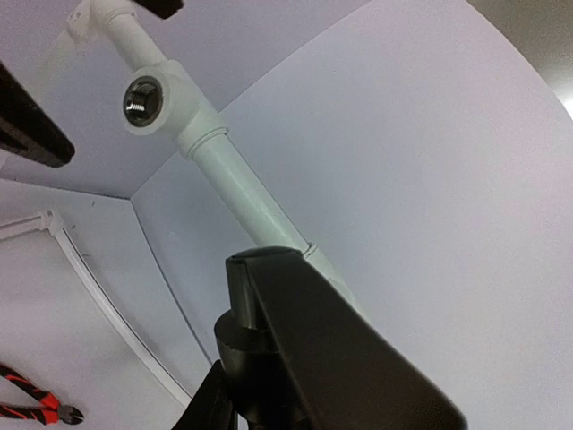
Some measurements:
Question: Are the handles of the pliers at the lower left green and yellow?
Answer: No, the pliers' handles are red and black.

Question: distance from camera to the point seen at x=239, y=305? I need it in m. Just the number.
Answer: 0.070

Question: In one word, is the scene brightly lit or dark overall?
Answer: Bright

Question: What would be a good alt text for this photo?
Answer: A white pipe with a threaded fitting runs along pale panels, with dark gripper parts in the foreground and a hand tool at lower left.

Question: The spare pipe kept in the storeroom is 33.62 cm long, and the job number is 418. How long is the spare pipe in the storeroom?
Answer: 33.62 cm

